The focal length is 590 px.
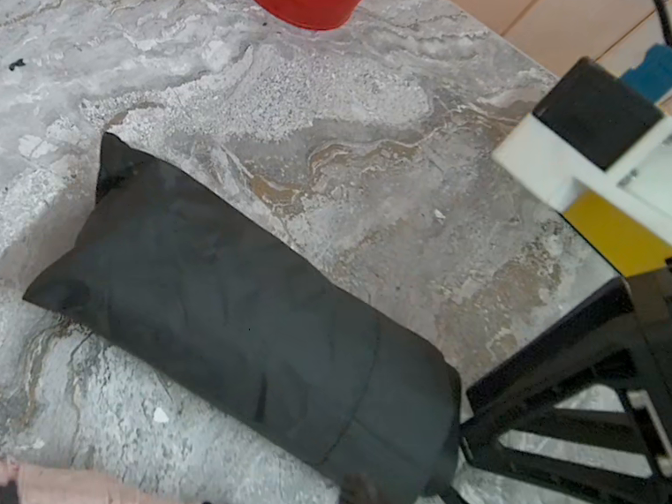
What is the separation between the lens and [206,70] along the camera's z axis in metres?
0.31

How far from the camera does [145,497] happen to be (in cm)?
18.6

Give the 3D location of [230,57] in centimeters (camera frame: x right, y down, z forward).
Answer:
(-6.0, -10.4, 32.8)

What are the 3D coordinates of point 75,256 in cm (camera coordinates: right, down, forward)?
(-9.2, 0.2, 19.7)

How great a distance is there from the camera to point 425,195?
1.183 feet

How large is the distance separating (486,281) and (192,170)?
17.0 centimetres

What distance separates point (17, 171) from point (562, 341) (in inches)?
9.14

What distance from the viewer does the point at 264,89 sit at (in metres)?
0.33

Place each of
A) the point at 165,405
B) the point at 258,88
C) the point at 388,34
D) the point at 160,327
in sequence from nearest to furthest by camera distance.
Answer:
1. the point at 160,327
2. the point at 165,405
3. the point at 258,88
4. the point at 388,34

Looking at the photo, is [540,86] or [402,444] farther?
[540,86]

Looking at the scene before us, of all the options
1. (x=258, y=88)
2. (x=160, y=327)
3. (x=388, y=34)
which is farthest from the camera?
(x=388, y=34)

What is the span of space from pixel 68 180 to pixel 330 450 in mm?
147

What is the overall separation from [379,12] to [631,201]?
24.1 centimetres

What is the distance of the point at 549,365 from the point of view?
258 millimetres

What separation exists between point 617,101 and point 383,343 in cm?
11.5

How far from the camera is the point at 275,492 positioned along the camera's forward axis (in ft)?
0.79

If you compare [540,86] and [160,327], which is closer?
[160,327]

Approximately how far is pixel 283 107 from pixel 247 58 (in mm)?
35

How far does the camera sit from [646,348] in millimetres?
229

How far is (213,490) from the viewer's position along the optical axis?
227mm

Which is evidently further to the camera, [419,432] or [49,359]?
[419,432]

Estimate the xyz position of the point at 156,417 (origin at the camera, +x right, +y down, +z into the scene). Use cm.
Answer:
(-6.9, 5.9, 22.5)

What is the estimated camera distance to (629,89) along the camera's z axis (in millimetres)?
232
